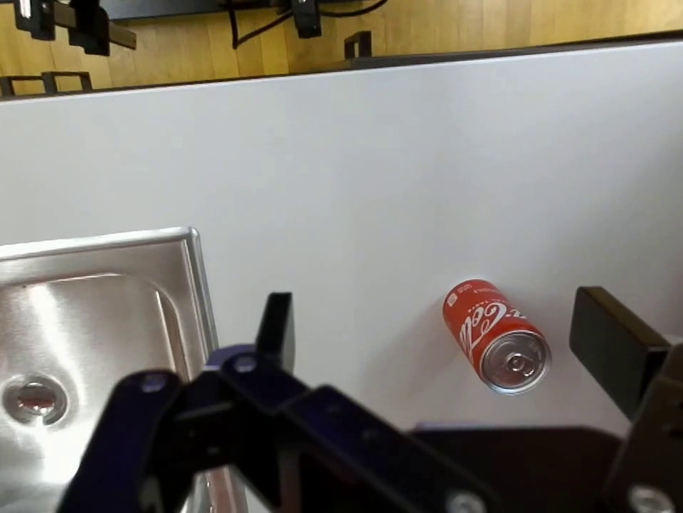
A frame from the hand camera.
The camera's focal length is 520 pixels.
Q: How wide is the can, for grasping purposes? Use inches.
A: Roughly 2.2 inches
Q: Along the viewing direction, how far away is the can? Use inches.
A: Roughly 15.7 inches
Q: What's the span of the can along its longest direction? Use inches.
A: Roughly 4.3 inches
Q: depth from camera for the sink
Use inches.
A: Roughly 18.3 inches
